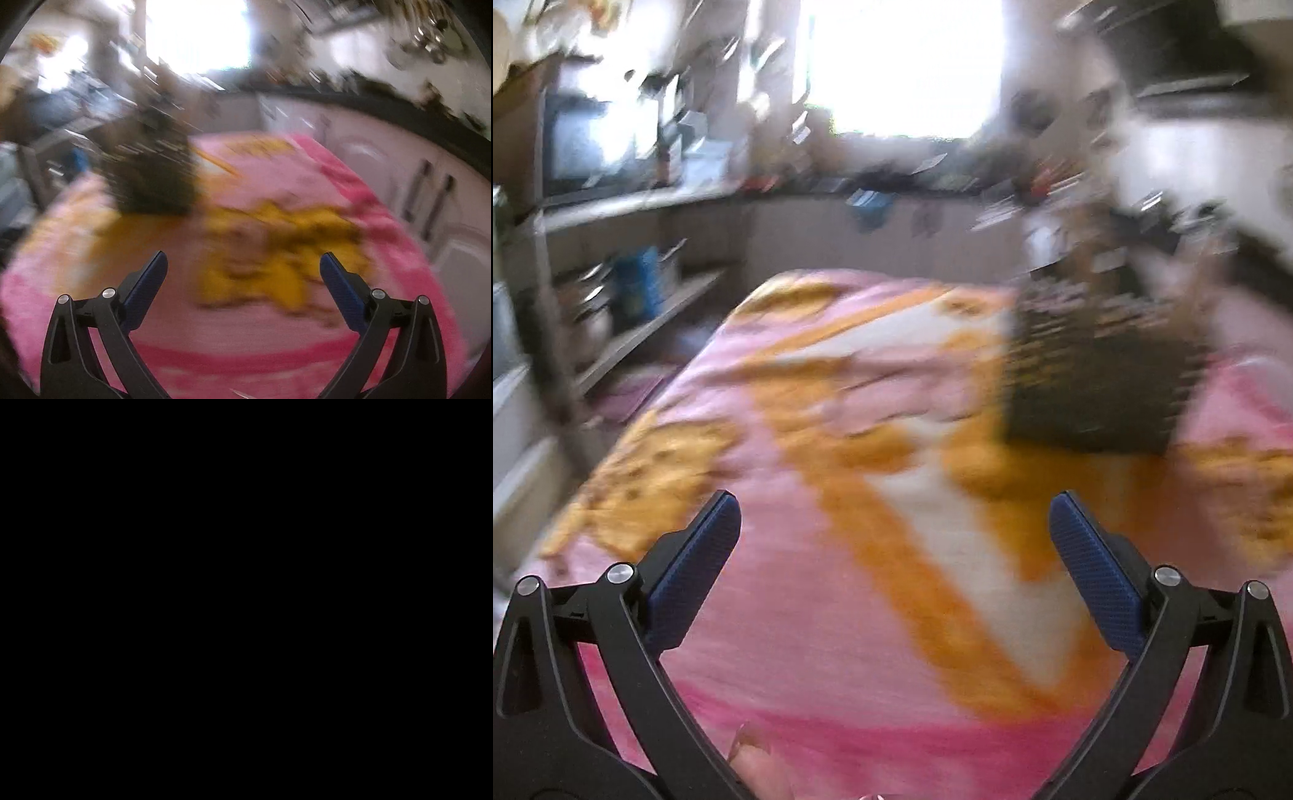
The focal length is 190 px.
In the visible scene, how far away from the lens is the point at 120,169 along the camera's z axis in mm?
247

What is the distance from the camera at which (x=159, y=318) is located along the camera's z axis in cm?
14.2

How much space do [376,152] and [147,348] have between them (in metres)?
0.51

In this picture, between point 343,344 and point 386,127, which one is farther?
point 386,127

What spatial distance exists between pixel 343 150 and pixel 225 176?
13.93 inches

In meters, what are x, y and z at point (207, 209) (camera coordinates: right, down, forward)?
(-0.057, 0.012, 0.289)

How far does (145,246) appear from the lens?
226mm

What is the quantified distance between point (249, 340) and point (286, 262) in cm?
9.3

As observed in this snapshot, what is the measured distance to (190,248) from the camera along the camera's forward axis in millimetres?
221

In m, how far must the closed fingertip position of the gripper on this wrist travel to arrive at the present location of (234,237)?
0.10

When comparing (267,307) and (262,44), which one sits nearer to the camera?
(267,307)

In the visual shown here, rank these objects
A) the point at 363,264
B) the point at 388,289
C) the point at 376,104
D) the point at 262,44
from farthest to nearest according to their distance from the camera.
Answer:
1. the point at 262,44
2. the point at 376,104
3. the point at 363,264
4. the point at 388,289

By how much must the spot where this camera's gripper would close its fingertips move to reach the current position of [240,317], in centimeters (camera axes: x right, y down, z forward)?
(-0.4, 6.6, 1.6)

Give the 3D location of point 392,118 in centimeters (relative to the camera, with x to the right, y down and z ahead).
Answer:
(28.3, -15.9, 24.8)

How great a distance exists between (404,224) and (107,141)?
0.54 metres

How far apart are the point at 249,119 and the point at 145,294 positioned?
1727mm

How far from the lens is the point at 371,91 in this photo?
0.61m

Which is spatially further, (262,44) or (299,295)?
(262,44)

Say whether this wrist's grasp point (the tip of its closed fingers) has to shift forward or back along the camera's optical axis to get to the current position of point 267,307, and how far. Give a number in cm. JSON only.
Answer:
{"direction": "forward", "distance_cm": 2.4}

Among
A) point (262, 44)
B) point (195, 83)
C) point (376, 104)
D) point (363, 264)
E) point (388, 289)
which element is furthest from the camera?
point (262, 44)

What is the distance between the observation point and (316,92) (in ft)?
1.69

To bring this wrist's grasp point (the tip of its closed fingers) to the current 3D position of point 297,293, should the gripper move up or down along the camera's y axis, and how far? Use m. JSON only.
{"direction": "down", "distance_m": 0.051}

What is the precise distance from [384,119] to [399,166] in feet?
0.33

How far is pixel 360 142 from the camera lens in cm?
39.4

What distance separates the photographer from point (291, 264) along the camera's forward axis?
0.630ft

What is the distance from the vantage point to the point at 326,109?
0.52 meters

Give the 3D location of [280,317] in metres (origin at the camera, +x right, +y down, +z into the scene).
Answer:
(0.032, 0.103, 0.142)
